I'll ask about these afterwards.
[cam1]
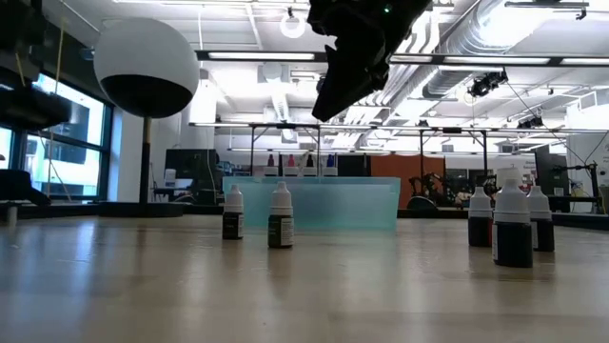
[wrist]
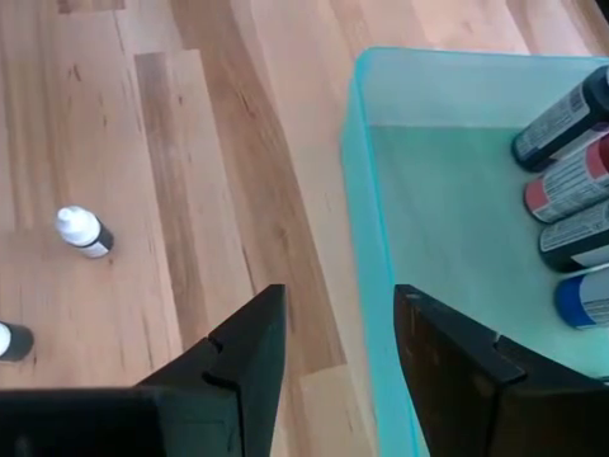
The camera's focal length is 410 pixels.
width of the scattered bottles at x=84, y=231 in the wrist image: 0.020 meters
